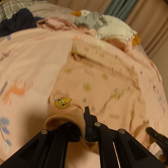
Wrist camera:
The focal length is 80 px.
[request] How far is the white plush goose at (108,26) away from the small peach garment at (95,80), in metres?
[reply] 0.520
[request] the depth at the white plush goose at (108,26), in metres?
[reply] 0.470
[request] Depth comparison between the surface at (48,121) and the pink bedspread at (28,54): which is farther?
[reply] pink bedspread at (28,54)
[request] Would you say the surface at (42,122) lies more than 0.05 meters from where the camera is? True or false?
[reply] true
[request] Using depth, how far is the pink bedspread at (28,54) from the surface at (149,92), in metres?
[reply] 0.610
[request] Quick one: the surface at (26,134) or the small peach garment at (95,80), which is farther out from the camera?
[reply] small peach garment at (95,80)
[request] I need to know which of the surface at (70,151) and the surface at (78,139) is farther from the camera.
[reply] surface at (70,151)
